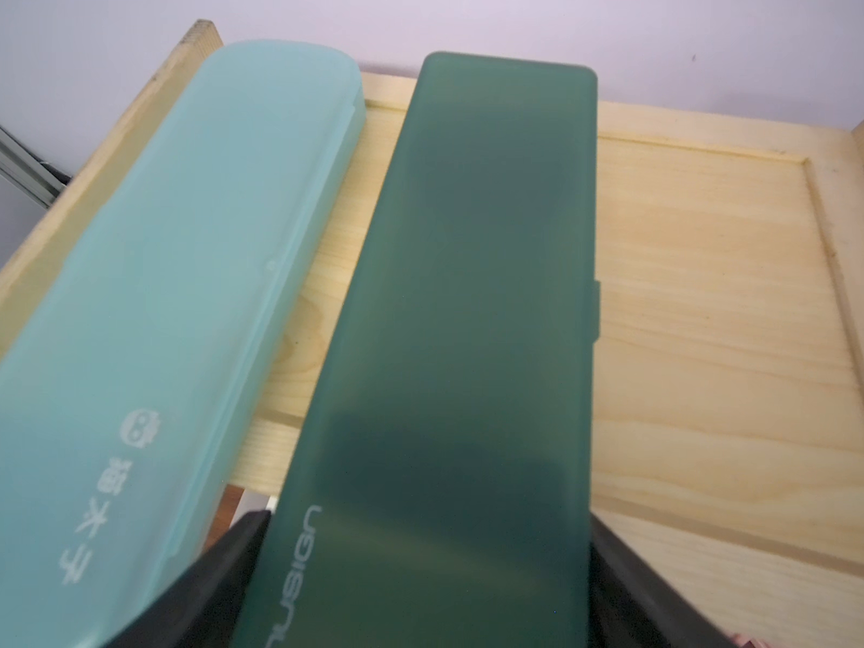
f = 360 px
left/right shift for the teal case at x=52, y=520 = left: 9.3 centimetres
